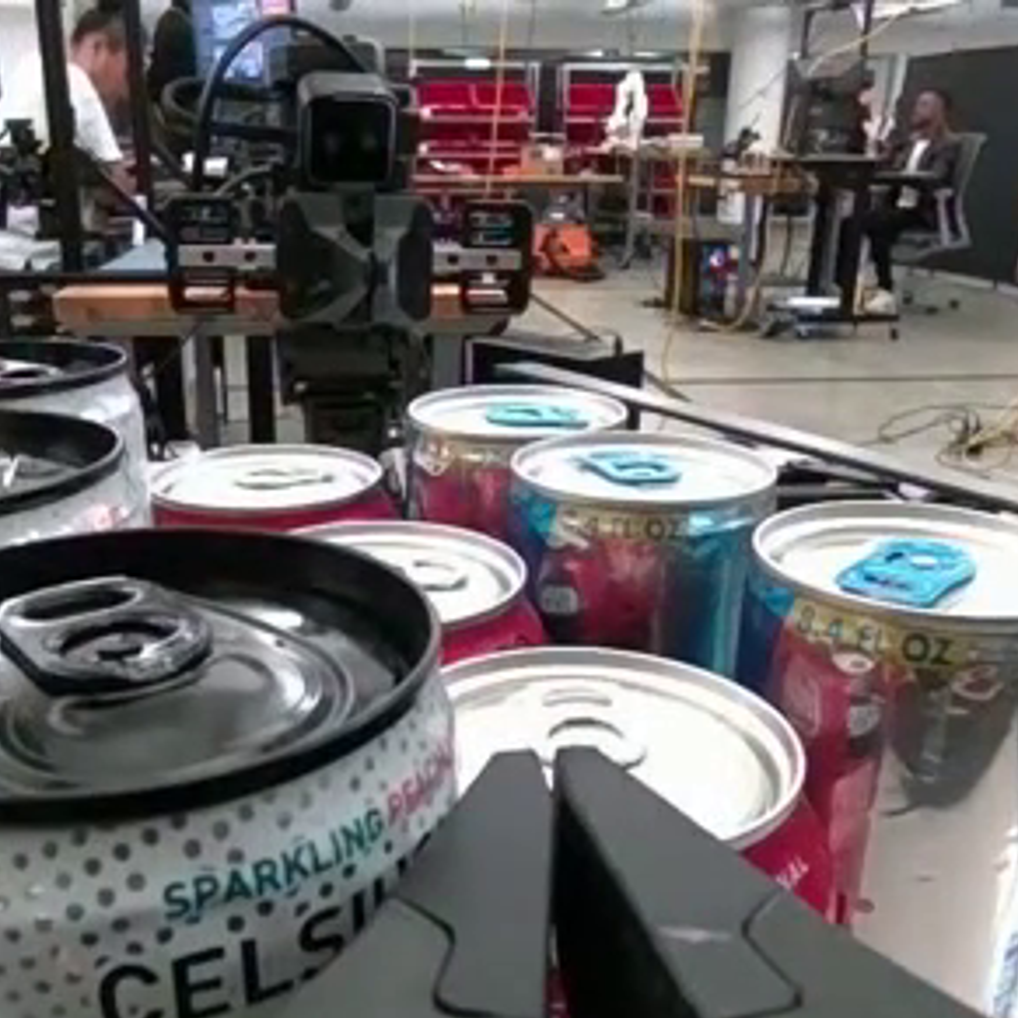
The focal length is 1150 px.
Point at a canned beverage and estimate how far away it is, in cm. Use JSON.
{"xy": [925, 627], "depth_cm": 15.8}
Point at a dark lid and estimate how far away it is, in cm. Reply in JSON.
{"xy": [106, 676], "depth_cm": 10.7}
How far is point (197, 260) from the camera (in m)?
2.089
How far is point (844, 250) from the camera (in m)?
5.300
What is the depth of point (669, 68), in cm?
506.5
